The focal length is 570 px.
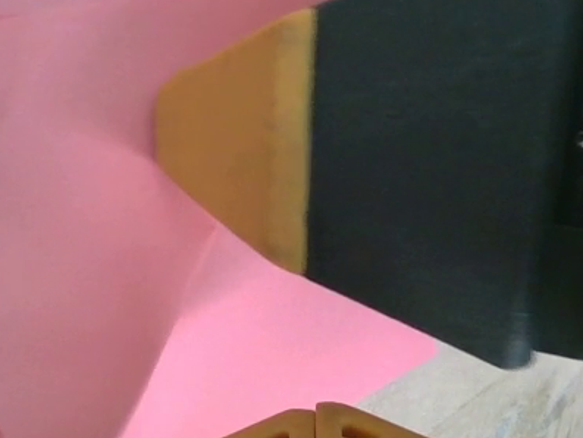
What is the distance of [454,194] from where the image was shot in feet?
0.242

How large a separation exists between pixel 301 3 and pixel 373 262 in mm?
66

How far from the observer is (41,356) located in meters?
0.100

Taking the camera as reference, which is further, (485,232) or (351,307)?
(351,307)

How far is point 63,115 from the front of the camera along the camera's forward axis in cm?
9.4

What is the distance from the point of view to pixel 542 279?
77 millimetres

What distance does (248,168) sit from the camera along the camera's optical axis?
0.082 metres

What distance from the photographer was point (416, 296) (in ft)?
0.255

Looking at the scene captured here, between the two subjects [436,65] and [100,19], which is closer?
[436,65]

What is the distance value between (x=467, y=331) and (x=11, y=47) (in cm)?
7.9

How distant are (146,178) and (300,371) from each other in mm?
65

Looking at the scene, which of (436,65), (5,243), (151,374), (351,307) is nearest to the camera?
(436,65)

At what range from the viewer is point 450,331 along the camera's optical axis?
0.078 m

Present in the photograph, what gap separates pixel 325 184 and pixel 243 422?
0.257 ft

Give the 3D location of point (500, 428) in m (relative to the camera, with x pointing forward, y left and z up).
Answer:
(0.219, -0.081, -0.081)

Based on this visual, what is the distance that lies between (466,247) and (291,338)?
7.2cm

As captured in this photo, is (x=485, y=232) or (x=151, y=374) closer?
(x=485, y=232)

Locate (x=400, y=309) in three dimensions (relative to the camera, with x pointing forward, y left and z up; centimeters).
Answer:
(7.9, -1.5, -1.2)

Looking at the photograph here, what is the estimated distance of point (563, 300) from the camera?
80 millimetres

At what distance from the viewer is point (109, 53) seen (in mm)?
97

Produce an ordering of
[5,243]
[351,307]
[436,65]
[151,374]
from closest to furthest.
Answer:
[436,65] → [5,243] → [151,374] → [351,307]

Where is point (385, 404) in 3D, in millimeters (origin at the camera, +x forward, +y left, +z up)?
(167, -28, -55)

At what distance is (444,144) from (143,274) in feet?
0.208
